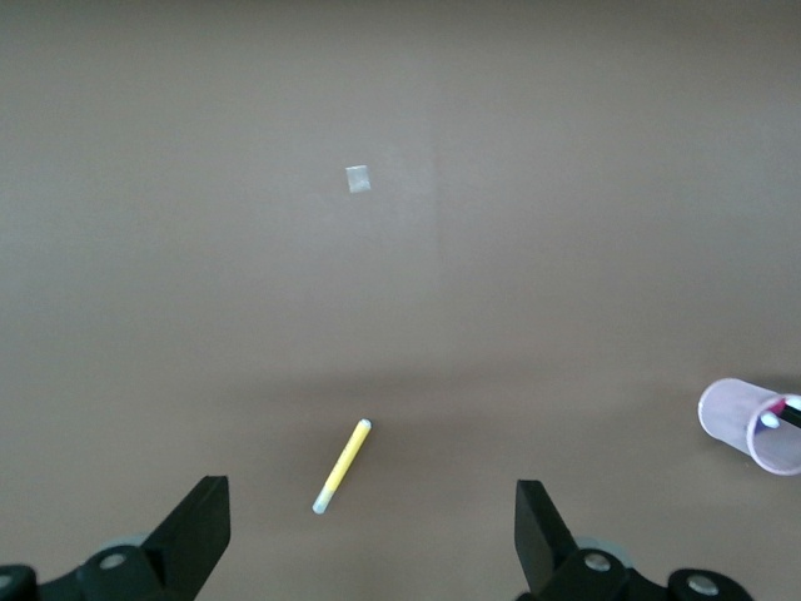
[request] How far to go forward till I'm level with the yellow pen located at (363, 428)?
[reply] About 42 cm, forward only.
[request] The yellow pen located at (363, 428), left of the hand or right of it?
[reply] Pretty sure it's left.
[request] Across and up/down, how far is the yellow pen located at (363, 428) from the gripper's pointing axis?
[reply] The gripper should go 4 cm to the left and 13 cm down.
